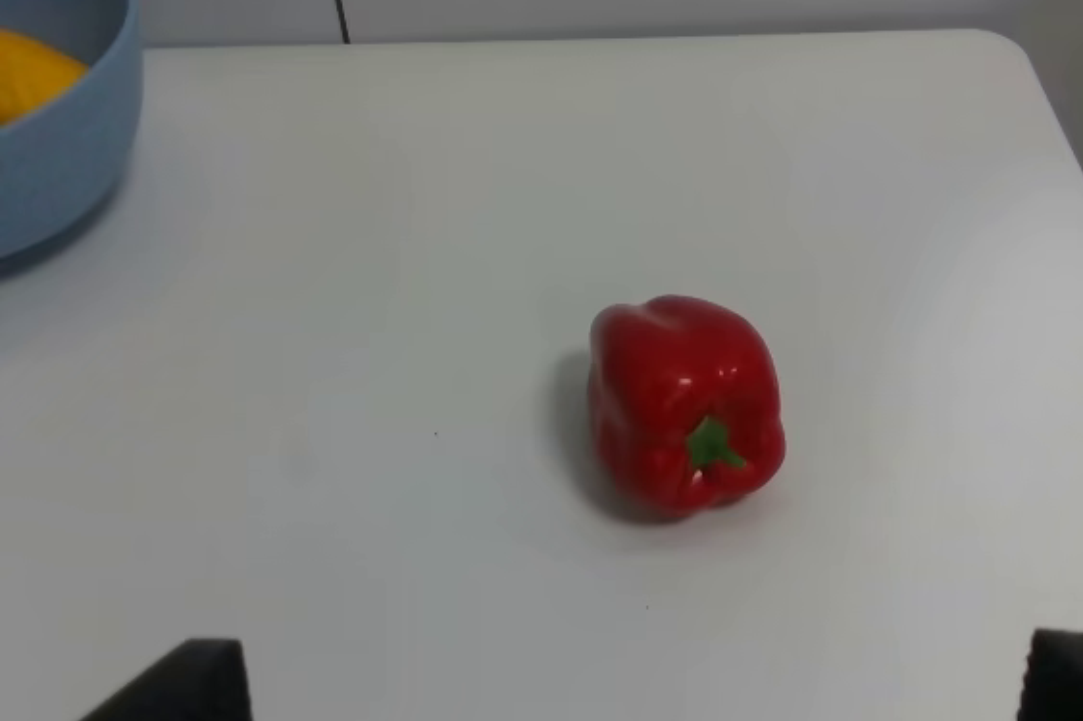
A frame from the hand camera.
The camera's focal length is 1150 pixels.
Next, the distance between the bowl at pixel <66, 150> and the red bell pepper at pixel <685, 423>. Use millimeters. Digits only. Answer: 288
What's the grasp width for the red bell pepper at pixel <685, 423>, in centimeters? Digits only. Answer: 7.4
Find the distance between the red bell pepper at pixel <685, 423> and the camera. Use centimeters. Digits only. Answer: 43.5
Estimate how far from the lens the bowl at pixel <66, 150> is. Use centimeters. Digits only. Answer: 49.3
